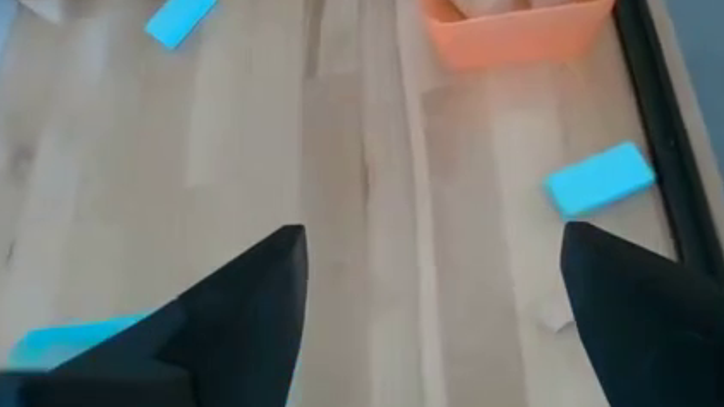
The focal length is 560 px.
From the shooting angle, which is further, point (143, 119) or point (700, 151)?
point (143, 119)

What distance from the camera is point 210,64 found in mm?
471

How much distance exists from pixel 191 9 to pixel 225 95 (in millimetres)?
98

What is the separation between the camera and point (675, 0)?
1.244 m

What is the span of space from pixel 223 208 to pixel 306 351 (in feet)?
0.407

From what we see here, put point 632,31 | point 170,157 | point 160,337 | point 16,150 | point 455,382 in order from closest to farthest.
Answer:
point 160,337 < point 455,382 < point 632,31 < point 170,157 < point 16,150

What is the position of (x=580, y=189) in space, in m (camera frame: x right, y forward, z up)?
(0.140, 0.351, 0.009)

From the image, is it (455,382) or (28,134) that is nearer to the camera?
(455,382)

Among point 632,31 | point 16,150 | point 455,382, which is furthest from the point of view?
point 16,150

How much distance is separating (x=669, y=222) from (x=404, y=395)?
0.648ft

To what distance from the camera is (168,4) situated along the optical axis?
1.617ft

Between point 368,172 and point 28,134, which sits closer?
point 368,172

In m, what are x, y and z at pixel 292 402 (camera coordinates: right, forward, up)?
(-0.043, 0.362, -0.124)

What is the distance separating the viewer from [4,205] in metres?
0.468

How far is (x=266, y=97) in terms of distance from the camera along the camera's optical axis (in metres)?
0.447

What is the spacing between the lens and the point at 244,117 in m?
0.444

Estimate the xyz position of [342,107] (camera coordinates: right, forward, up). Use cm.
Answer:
(-1.5, 42.8, 7.5)

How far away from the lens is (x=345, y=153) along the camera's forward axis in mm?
413

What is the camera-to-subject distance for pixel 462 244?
1.213ft

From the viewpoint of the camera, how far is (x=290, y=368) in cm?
9.8

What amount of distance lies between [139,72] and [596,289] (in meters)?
0.475

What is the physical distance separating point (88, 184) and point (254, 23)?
0.627ft

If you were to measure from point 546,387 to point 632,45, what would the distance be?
0.239 m
